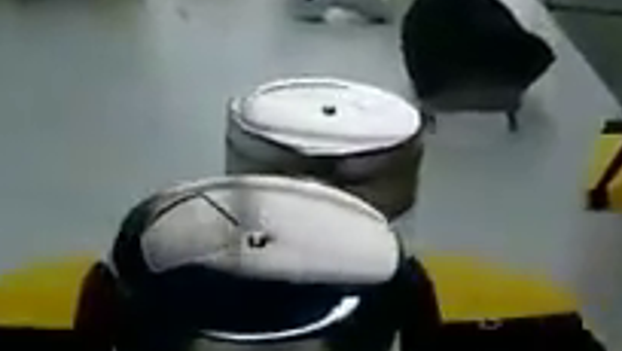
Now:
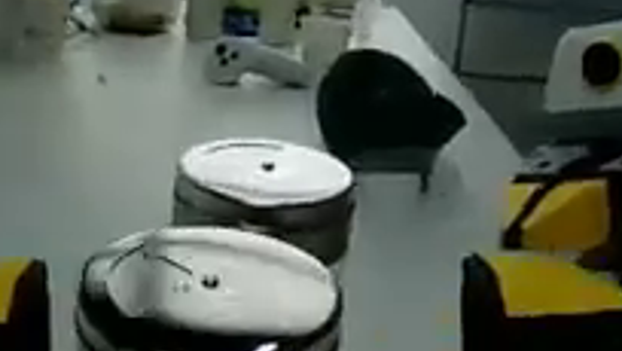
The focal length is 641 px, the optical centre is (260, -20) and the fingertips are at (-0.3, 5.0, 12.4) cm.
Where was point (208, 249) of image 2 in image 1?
[260, 202]
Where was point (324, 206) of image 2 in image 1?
[389, 153]
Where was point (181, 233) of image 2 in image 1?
[231, 184]
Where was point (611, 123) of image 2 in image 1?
out of view
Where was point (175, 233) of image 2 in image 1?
[225, 184]
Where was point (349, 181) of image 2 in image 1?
[417, 126]
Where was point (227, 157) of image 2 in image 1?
[286, 99]
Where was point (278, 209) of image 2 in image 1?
[338, 157]
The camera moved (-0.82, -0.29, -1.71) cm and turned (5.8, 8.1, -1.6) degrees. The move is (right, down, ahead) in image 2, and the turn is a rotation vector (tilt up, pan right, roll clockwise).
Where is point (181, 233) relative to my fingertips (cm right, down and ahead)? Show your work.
Match in image 1: (231, 184)
Lens distortion: noticeable, but triangulation still works here
With the camera's turn undone = (231, 184) rotated by (-5.8, -8.1, 1.6) degrees = (129, 260)
Shift in x = 129 - 181 = -52 px
Pixels from centre = 129 - 260 = -131 px
Depth = (focal length * move right - pixels from centre * move ahead) / shift = (641 * (-0.82) - (-131) * (-1.71)) / (-52) = (-525.62 - 224.01) / (-52) = -749.63 / (-52) = 14.4 cm
Right of the camera ≈ -1.9 cm
Down from the camera ≈ 6.0 cm
Offset = (right, down, depth) - fingertips = (-1.9, 6.0, 14.4) - (-0.3, 5.0, 12.4) = (-1.6, 1.0, 2.0) cm
Between the fingers? no
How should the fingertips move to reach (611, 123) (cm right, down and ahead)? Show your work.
Match in image 1: out of view, so can't triangulate
Estimated depth ≈ 28.8 cm
Right of the camera ≈ 18.0 cm
Down from the camera ≈ 7.3 cm
Offset = (right, down, depth) - fingertips = (18.0, 7.3, 28.8) - (-0.3, 5.0, 12.4) = (18.3, 2.3, 16.4) cm
Between the fingers? no
